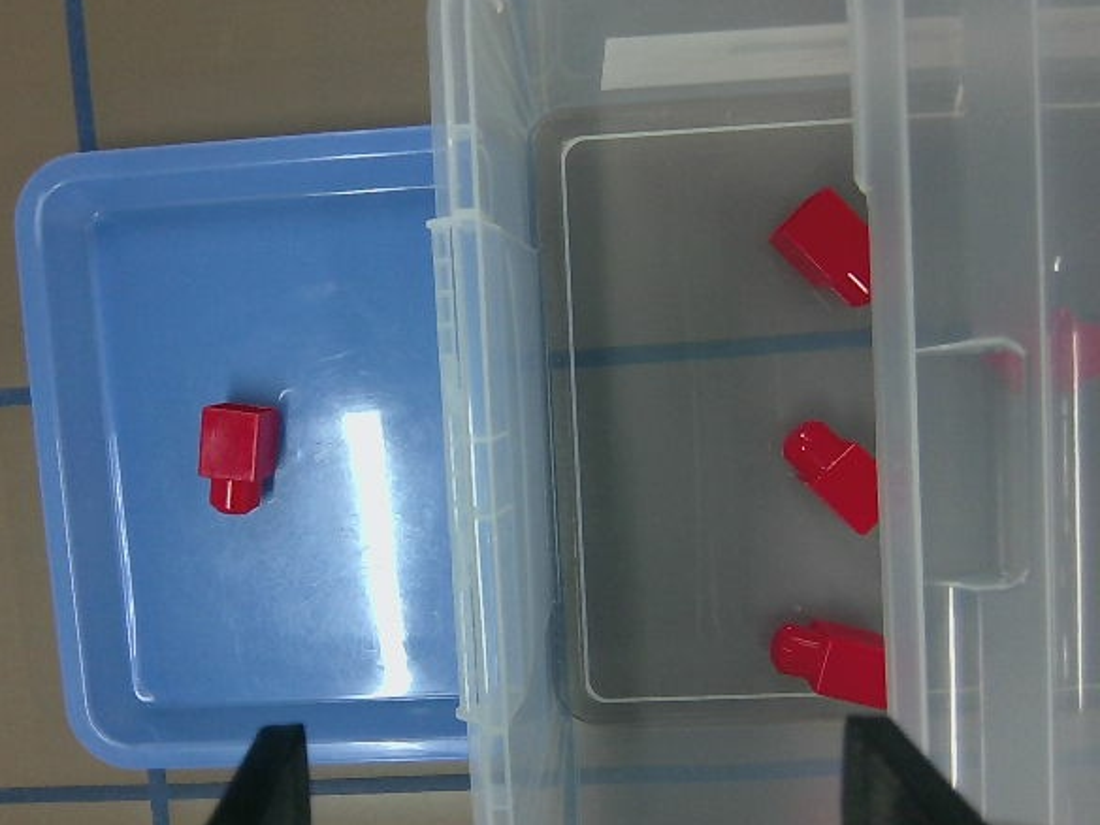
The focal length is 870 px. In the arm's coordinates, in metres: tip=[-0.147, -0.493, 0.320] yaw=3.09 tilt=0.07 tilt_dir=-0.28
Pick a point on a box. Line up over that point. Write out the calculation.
Box: pixel (633, 121)
Where the gripper would land: (564, 477)
Gap right in the picture ≈ 0.037 m
Gap up in the picture ≈ 0.188 m
Picture right, in the arm's axes = (cos(yaw), sin(yaw)) = (cos(3.09), sin(3.09)) = (-0.999, 0.052)
Picture up, in the arm's axes = (-sin(yaw), cos(yaw)) = (-0.052, -0.999)
Move = gap right * picture right + gap up * picture up = 0.037 * (-0.999, 0.052) + 0.188 * (-0.052, -0.999) = (-0.047, -0.186) m
New position = tip + move = (-0.147, -0.493) + (-0.047, -0.186) = (-0.194, -0.679) m
Distance to move = sqrt((-0.047)^2 + (-0.186)^2) = 0.192 m
Lined up before the move (within 0.02 m)? 0.192 >= 0.02, so no
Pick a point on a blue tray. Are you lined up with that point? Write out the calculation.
Blue tray: pixel (257, 270)
Where the gripper would land: (564, 477)
Gap right in the picture ≈ -0.168 m
Gap up in the picture ≈ 0.115 m
Picture right, in the arm's axes = (cos(yaw), sin(yaw)) = (cos(3.09), sin(3.09)) = (-0.999, 0.052)
Picture up, in the arm's axes = (-sin(yaw), cos(yaw)) = (-0.052, -0.999)
Move = gap right * picture right + gap up * picture up = -0.168 * (-0.999, 0.052) + 0.115 * (-0.052, -0.999) = (0.162, -0.124) m
New position = tip + move = (-0.147, -0.493) + (0.162, -0.124) = (0.015, -0.617) m
Distance to move = sqrt(0.162^2 + (-0.124)^2) = 0.204 m
Lined up (within 0.02 m)? 0.204 >= 0.02, so no
